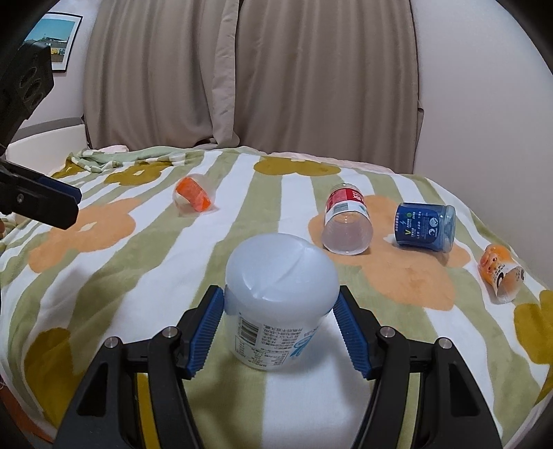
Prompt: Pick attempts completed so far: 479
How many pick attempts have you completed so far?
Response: I have completed 479 pick attempts so far.

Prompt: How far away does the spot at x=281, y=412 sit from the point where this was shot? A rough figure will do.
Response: 4 in

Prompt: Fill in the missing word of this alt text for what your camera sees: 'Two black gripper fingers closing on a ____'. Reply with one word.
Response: Can

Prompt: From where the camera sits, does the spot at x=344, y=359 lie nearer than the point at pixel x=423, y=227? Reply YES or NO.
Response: YES

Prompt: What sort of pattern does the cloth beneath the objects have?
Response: It has green and white stripes with large orange and mustard-yellow patches.

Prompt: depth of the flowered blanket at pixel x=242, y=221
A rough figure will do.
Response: 13 in

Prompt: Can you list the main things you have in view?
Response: I can see several cans on a patterned cloth, black gripper fingers, a dark device at the left edge, curtains and part of a framed picture.

